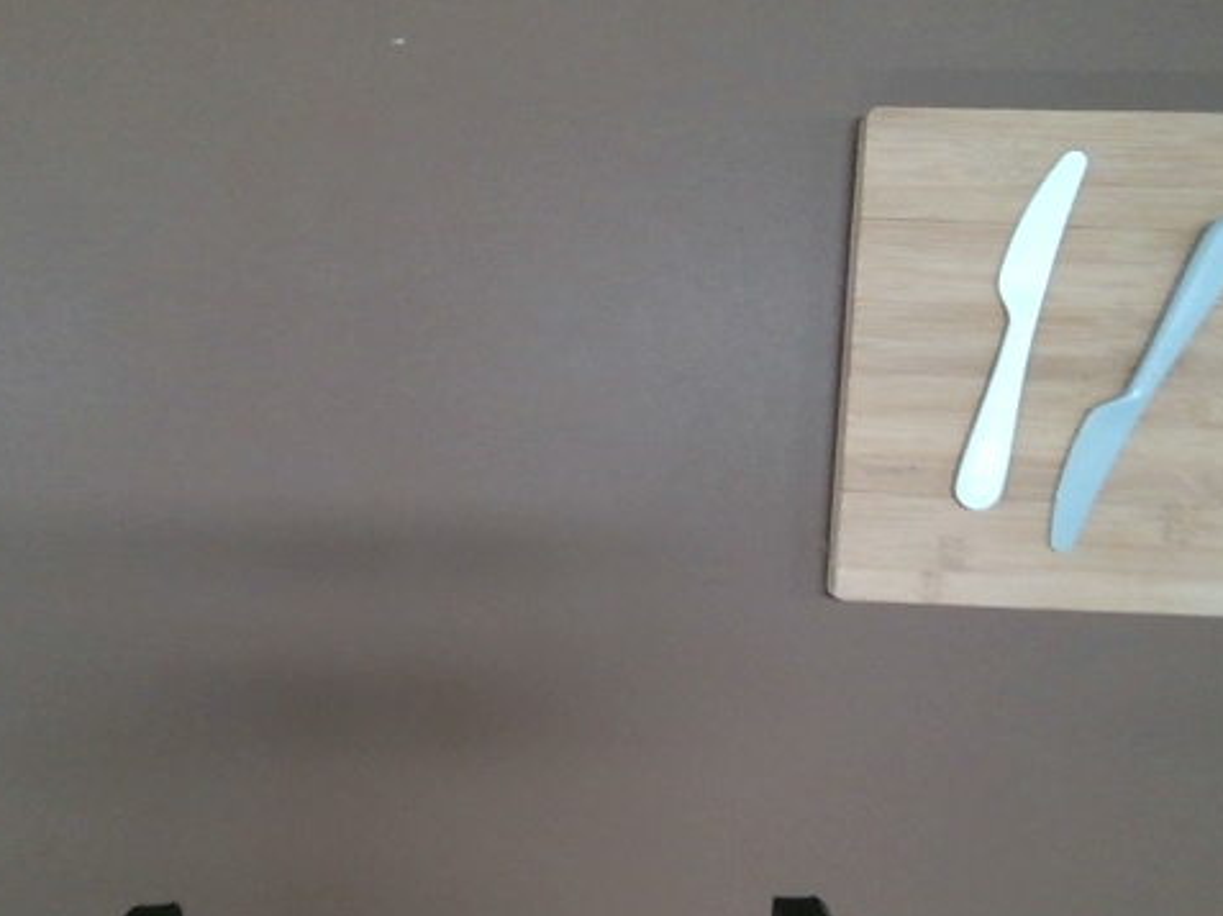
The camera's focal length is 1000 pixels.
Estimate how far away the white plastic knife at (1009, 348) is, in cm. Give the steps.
True span ≈ 16.5 cm
Edge pixels: (970, 505), (1057, 162)
Span in the image = √((1057 − 970)² + (505 − 162)²) = 354 px
Depth = focal length × true span / span in the image = 1000 × 16.5 / 354 = 46.6 cm
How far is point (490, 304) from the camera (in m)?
0.501
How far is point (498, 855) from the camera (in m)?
0.540
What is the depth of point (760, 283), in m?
0.492
